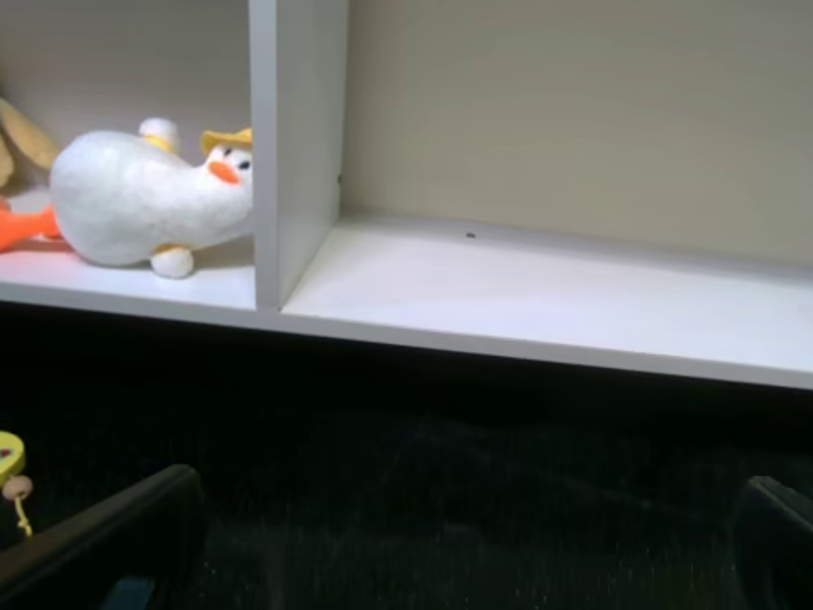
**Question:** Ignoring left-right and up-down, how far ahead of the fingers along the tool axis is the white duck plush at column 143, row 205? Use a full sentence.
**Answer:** In the gripper's forward direction, the gap from the tips to the white duck plush at column 143, row 205 measures 0.210 m.

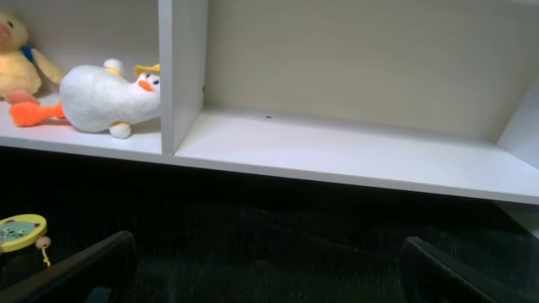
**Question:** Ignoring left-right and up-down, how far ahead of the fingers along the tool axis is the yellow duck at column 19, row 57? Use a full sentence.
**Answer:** In the gripper's forward direction, the gap from the tips to the yellow duck at column 19, row 57 measures 0.300 m.

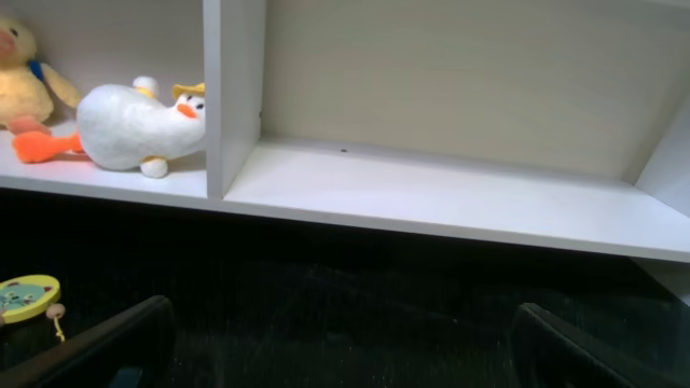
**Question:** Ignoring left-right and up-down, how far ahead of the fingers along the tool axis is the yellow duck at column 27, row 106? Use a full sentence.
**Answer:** In the gripper's forward direction, the gap from the tips to the yellow duck at column 27, row 106 measures 0.284 m.

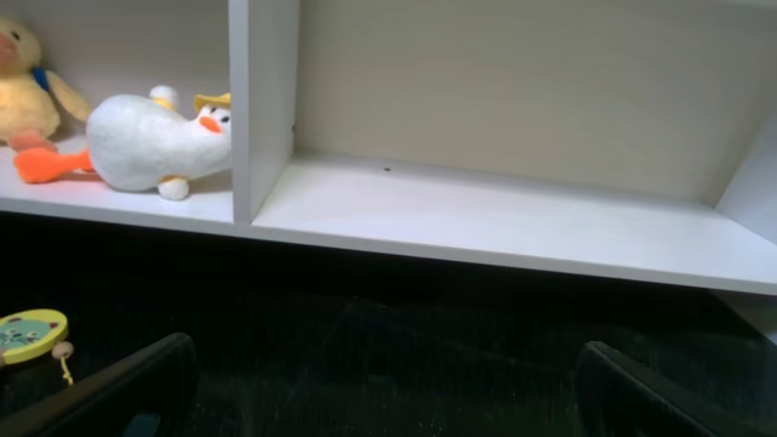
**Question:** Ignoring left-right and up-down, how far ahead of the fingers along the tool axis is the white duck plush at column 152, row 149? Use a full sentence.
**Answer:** In the gripper's forward direction, the gap from the tips to the white duck plush at column 152, row 149 measures 0.210 m.

